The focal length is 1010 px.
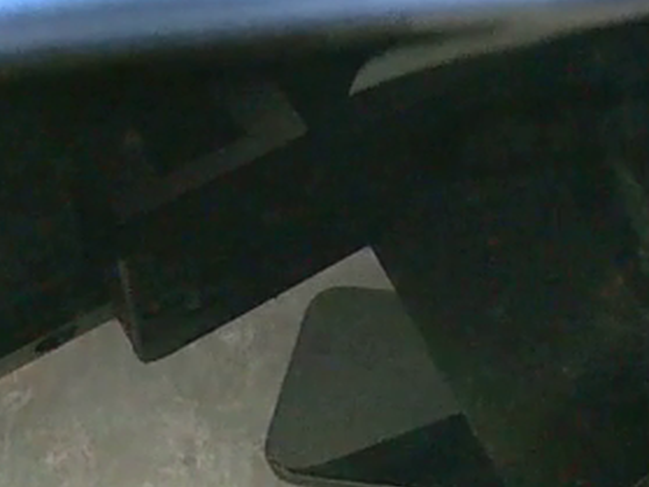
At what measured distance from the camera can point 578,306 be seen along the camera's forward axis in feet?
0.26

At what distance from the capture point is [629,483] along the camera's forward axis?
10.2cm

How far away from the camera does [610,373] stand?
0.09 meters

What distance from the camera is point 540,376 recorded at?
0.09m
